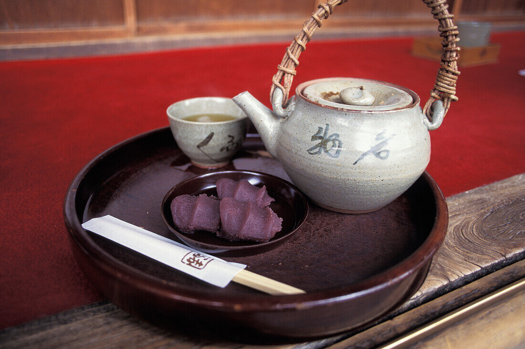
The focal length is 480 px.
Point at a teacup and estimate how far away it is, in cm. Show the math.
Position in the image: (208, 129)
Edges: (166, 111), (242, 143)
Size in the image = sqrt((242 - 166)^2 + (143 - 111)^2) = 82 px
Actual size ≈ 7.6 cm
Depth = focal length * actual size / size in the image = 480 * 7.6 / 82 = 44.5 cm
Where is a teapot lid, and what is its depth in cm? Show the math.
Position in the image: (356, 93)
Edges: (298, 89), (413, 99)
Size in the image = sqrt((413 - 298)^2 + (99 - 89)^2) = 115 px
Actual size ≈ 9.0 cm
Depth = focal length * actual size / size in the image = 480 * 9.0 / 115 = 37.6 cm
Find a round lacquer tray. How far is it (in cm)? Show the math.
Position in the image: (303, 262)
Edges: (67, 222), (424, 275)
Size in the image = sqrt((424 - 67)^2 + (275 - 222)^2) = 361 px
Actual size ≈ 24.0 cm
Depth = focal length * actual size / size in the image = 480 * 24.0 / 361 = 31.9 cm
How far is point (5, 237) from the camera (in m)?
0.369
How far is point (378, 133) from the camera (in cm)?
34.0
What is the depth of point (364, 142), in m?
0.340
